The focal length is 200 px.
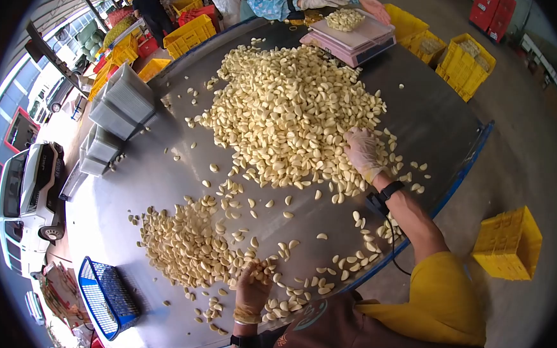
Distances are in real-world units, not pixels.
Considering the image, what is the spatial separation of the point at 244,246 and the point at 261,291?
0.489 feet

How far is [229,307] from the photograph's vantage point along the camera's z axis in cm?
48.1

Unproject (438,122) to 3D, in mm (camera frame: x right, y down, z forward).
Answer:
(660, -213, 590)

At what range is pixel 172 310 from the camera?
1.631 ft

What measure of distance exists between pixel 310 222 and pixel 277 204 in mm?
106

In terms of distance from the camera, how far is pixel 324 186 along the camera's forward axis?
0.55m

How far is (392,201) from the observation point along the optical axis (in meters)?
0.38

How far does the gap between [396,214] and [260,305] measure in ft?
1.23

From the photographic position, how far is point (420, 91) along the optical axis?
23.48 inches

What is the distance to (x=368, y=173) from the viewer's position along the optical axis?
0.43m

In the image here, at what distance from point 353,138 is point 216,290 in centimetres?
59.3

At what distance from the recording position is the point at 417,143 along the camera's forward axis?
56.4cm

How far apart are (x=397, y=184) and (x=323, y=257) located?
0.27 m

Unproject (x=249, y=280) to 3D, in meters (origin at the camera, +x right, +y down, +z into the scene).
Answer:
(-0.070, 0.249, 0.409)

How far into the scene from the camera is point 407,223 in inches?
13.34

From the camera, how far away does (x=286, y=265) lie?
49.8 centimetres

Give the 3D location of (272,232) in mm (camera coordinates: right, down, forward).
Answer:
(-19, 165, 538)
